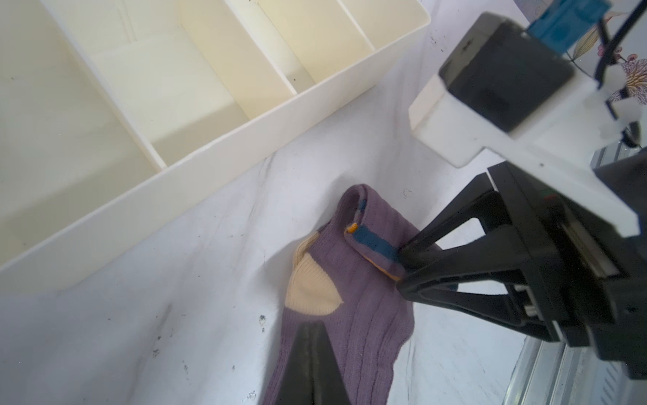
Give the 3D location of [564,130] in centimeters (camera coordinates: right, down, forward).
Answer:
(8.9, -2.5, 9.5)

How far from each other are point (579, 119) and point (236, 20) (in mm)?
157

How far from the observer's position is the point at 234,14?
12.6 centimetres

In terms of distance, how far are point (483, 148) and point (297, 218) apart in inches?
4.82

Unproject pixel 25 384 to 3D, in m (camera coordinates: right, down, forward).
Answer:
(-0.139, 0.079, 0.110)

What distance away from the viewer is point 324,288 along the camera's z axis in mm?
166

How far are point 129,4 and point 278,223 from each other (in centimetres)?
15.6

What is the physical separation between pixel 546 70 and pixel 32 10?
22.3cm

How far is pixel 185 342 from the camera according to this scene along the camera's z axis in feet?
0.455

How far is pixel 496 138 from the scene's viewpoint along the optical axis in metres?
0.091

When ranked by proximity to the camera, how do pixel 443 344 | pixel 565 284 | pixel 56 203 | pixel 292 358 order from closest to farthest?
pixel 292 358, pixel 565 284, pixel 56 203, pixel 443 344

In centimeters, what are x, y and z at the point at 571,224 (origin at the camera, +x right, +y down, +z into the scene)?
(10.6, 0.9, 11.2)

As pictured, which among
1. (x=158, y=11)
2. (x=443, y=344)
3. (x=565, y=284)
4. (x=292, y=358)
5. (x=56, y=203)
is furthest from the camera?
(x=443, y=344)

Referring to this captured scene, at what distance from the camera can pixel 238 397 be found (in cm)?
14.3

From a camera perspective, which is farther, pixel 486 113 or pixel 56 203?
pixel 56 203

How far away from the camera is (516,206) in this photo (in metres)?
0.126

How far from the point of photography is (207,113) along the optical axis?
172 mm

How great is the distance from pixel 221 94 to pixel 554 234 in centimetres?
20.9

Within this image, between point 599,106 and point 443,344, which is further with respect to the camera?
point 443,344

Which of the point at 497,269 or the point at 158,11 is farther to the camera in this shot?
the point at 158,11

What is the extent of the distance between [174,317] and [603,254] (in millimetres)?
200

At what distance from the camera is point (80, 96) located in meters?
0.142

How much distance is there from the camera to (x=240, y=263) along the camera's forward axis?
0.160m
